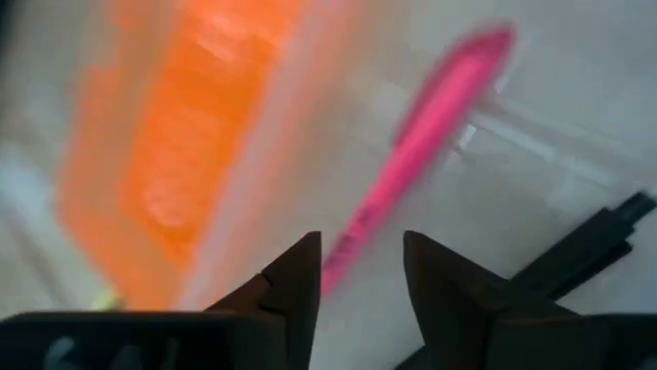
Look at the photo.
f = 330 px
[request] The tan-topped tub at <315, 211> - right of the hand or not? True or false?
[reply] I can't see the tan-topped tub here.
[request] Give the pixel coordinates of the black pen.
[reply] <602, 242>
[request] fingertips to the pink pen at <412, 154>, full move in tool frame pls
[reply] Looks like 20 millimetres to the right, 22 millimetres up and 28 millimetres forward.
